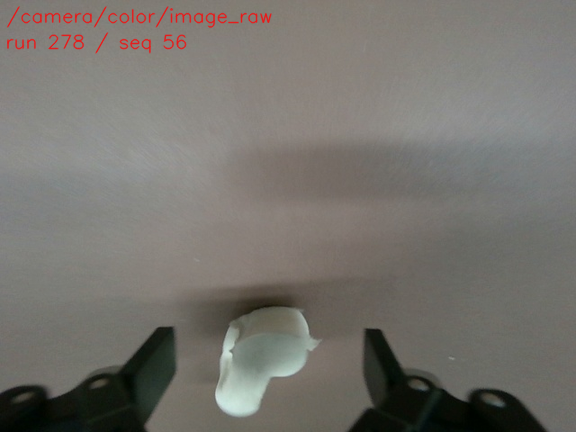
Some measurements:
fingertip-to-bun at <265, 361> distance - 0.6 cm
